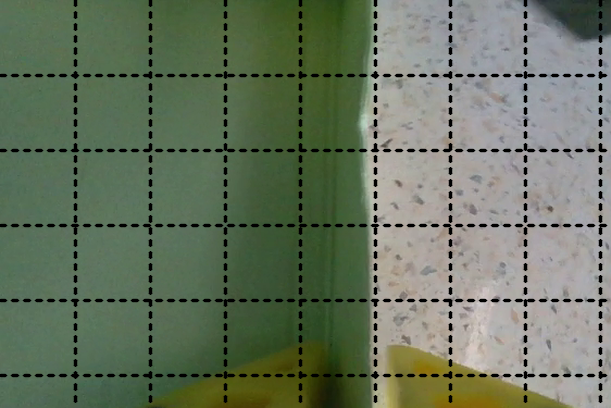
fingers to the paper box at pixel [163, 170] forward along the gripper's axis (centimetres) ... 2.6
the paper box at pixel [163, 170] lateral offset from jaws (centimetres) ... left: 4.6
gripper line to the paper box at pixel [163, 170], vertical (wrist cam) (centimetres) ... up: 3.6
